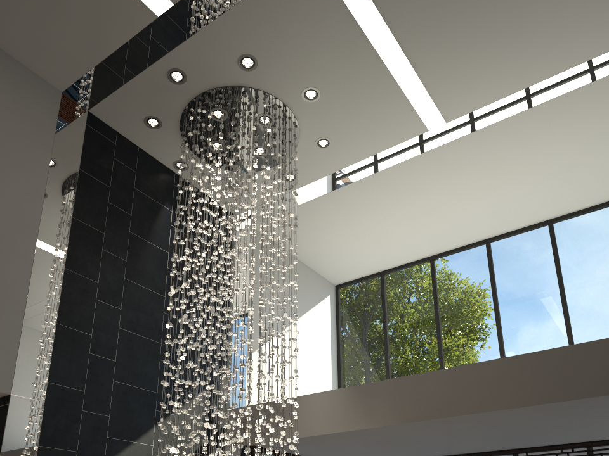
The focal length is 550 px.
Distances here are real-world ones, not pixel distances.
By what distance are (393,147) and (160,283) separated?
3069 mm

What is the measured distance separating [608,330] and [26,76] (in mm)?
7055

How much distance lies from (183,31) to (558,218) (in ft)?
17.8

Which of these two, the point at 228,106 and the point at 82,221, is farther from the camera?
the point at 228,106

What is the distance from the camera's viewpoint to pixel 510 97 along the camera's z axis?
19.9 ft

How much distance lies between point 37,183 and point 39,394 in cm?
197

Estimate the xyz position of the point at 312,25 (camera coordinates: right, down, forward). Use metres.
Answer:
(0.07, -1.71, 5.37)

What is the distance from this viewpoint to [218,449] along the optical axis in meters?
4.08

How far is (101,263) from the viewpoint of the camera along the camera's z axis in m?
5.54

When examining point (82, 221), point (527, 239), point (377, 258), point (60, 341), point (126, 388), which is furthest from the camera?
point (377, 258)

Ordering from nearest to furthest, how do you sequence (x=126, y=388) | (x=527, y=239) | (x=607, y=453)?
(x=126, y=388) < (x=607, y=453) < (x=527, y=239)

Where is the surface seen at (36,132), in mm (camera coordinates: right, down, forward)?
(-2521, -870, 5501)

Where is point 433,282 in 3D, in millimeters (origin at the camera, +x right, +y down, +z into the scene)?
(1992, 828, 8512)

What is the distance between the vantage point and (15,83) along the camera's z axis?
18.1 feet

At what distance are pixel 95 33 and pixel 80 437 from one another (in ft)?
11.8

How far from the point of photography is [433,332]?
8.14 meters

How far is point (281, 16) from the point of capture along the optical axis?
5.29 metres

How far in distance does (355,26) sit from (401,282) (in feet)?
14.7

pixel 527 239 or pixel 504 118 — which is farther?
pixel 527 239

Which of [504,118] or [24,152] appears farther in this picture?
[504,118]

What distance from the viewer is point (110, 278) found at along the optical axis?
5.56 m

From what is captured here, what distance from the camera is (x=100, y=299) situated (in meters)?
5.36

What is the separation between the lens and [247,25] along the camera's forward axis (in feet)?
17.6
